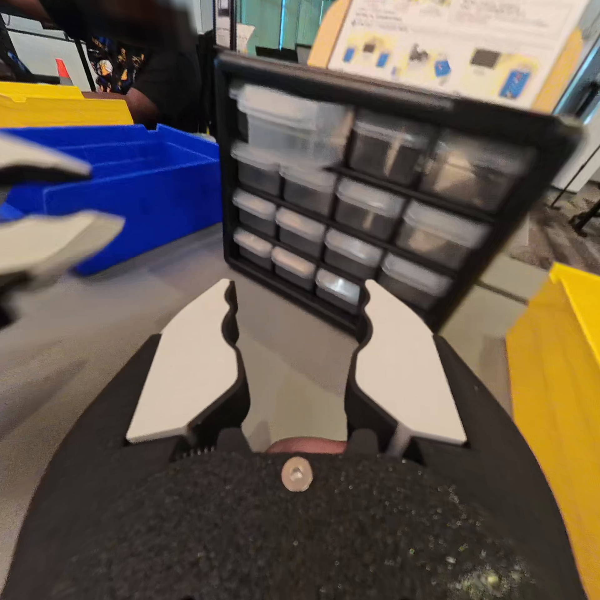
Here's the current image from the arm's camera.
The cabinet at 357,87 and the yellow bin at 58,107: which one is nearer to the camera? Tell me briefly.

Looks like the cabinet.

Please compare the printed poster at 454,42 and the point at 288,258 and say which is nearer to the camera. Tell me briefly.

The closer one is the point at 288,258.

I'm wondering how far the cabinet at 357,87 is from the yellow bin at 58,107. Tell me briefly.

Close to 86.6 centimetres.

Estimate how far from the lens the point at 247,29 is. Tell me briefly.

271.1 centimetres.

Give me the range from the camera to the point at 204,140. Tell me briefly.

I'd estimate 43.9 centimetres.

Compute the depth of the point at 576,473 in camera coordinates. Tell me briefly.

Roughly 15.4 centimetres from the viewpoint.

